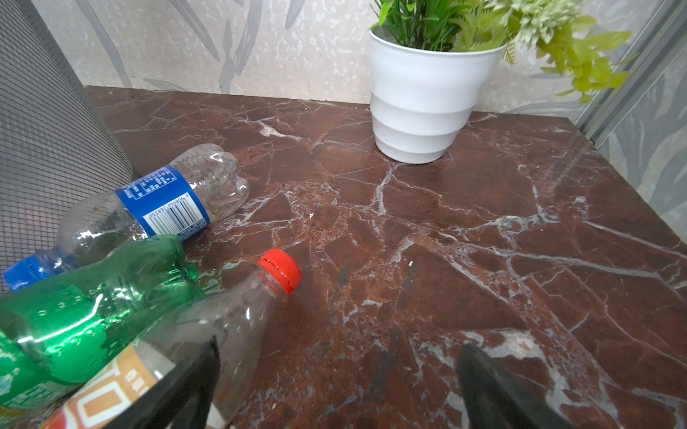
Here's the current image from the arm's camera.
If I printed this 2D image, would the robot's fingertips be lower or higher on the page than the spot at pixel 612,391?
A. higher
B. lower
A
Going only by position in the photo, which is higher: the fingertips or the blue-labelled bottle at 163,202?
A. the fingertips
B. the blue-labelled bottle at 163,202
B
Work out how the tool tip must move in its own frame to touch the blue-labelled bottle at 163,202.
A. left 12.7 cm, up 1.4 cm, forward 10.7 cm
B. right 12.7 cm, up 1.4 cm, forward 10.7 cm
A
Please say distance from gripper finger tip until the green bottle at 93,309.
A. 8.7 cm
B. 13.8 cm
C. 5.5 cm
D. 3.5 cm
B
